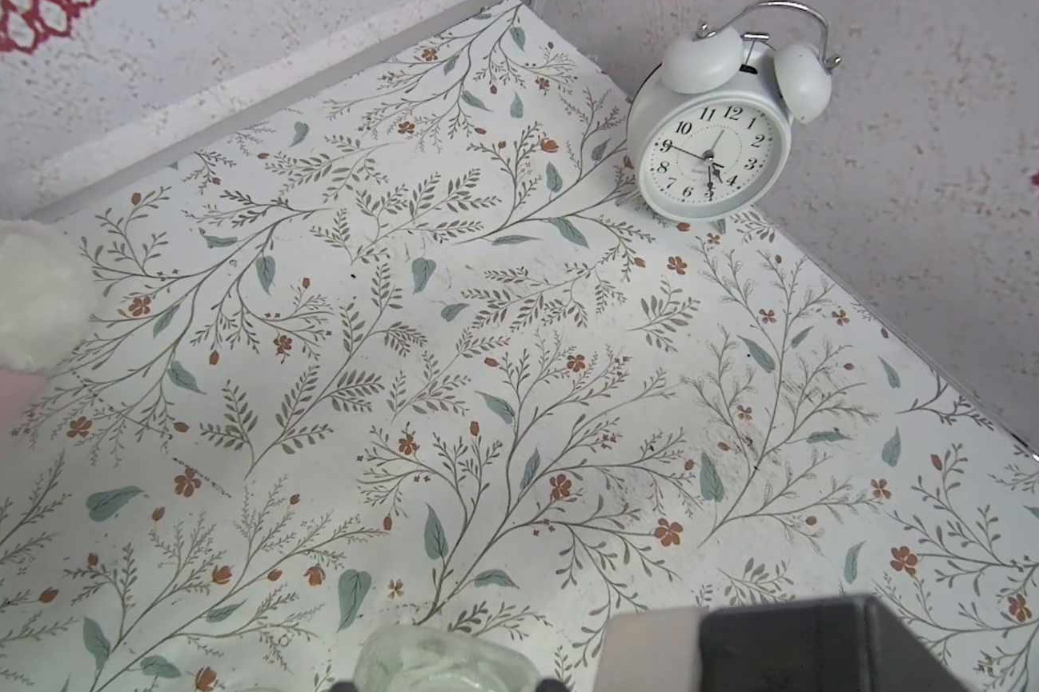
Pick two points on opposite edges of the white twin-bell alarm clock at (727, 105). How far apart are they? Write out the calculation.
Actual size: about 10.4 cm
Endpoints: (662, 61), (789, 147)
Size in pixels = sqrt((789 - 662)^2 + (147 - 61)^2) = 153 px
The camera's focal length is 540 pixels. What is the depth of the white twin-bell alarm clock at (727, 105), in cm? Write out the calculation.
Depth = focal length * actual size / size in pixels = 540 * 10.4 / 153 = 36.7 cm
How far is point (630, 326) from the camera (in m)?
0.402
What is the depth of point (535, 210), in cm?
43.5
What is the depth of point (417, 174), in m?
0.440
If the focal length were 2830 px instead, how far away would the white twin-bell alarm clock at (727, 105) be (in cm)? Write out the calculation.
Depth = focal length * actual size / size in pixels = 2830 * 10.4 / 153 = 192.4 cm
